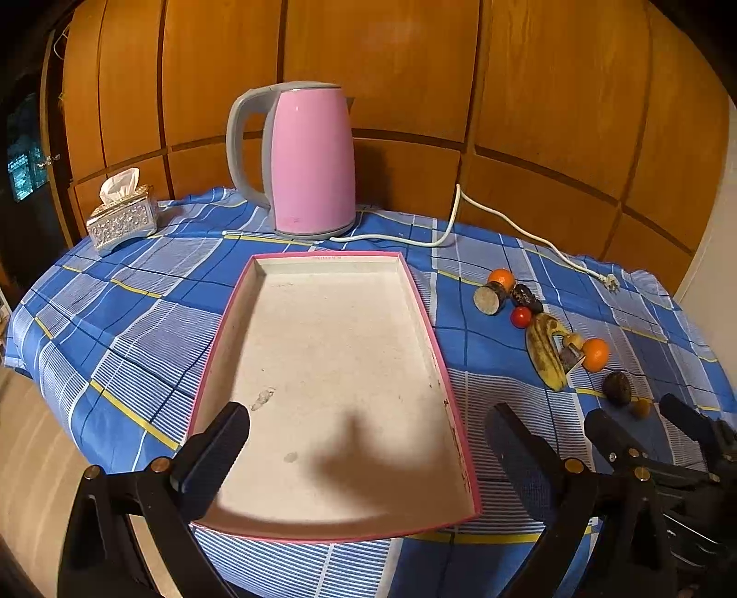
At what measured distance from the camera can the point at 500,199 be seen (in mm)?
493

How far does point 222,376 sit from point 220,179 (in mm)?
600

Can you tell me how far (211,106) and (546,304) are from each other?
795mm

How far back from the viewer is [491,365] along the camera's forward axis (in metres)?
0.260

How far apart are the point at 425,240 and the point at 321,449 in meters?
0.367

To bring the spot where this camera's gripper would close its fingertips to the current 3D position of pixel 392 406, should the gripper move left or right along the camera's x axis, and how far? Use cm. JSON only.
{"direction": "right", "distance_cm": 2.1}

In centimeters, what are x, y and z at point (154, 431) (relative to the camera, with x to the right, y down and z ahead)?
(-17.8, 9.3, 17.5)

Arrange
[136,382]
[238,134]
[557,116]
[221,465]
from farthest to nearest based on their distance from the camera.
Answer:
[557,116] > [238,134] > [136,382] > [221,465]

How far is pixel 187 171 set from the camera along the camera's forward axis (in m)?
0.573

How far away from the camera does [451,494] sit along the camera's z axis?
0.163 metres

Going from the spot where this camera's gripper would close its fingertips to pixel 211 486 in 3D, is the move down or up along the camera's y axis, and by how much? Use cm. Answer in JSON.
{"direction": "down", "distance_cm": 1.8}

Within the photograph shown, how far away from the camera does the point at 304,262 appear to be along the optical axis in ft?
1.115

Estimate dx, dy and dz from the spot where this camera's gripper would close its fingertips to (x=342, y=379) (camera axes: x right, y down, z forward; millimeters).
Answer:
(-20, 15, 106)

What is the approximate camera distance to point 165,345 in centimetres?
24.8

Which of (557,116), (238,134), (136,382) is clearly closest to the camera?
(136,382)

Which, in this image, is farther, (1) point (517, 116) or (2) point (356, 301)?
(1) point (517, 116)

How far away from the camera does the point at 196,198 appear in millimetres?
592

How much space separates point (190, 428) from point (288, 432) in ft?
0.243

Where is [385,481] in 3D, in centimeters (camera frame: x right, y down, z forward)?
(1.3, 11.1, 17.3)

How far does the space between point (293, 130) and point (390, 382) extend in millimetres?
335

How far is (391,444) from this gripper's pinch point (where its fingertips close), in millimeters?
88

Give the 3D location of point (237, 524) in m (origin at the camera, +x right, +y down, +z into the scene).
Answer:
(-0.085, 0.135, 0.137)

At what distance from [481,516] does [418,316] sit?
0.188 meters

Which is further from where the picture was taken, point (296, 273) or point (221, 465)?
point (296, 273)

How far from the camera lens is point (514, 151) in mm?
419

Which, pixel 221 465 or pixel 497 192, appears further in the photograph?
pixel 497 192

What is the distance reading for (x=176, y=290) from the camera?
1.062 feet
